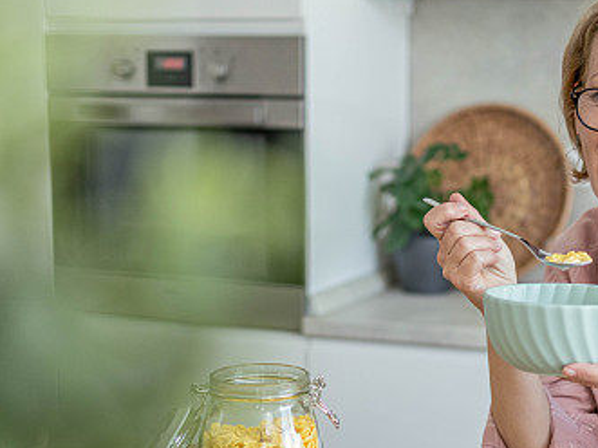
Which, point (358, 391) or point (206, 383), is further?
point (358, 391)

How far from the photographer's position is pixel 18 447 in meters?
0.27

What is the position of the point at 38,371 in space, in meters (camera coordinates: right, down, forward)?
(-0.06, 0.03, 0.27)

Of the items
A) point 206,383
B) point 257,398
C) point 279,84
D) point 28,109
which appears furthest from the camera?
point 279,84

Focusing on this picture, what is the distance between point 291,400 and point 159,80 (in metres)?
1.71

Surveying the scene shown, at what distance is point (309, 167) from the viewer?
250 centimetres

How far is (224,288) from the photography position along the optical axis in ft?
0.87

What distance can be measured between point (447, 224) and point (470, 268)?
66mm

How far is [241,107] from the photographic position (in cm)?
253

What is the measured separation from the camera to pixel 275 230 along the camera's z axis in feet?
0.96

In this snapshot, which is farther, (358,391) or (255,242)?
(358,391)

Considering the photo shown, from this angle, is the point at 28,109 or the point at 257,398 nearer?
the point at 28,109

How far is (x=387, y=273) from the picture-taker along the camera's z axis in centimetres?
296

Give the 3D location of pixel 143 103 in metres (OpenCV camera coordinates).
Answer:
(-0.33, -0.26, 2.58)

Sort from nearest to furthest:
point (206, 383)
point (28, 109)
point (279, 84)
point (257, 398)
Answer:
point (28, 109) → point (206, 383) → point (257, 398) → point (279, 84)

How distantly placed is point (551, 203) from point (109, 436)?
269 cm

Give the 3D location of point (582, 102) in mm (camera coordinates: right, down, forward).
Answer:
(359, -154, 1478)

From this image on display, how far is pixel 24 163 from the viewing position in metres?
0.26

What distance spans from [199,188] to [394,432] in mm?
2287

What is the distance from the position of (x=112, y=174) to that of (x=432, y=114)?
286 cm

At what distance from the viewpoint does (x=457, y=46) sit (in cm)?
305

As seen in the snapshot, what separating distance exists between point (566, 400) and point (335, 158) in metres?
1.27

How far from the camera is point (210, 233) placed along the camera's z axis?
0.88 ft
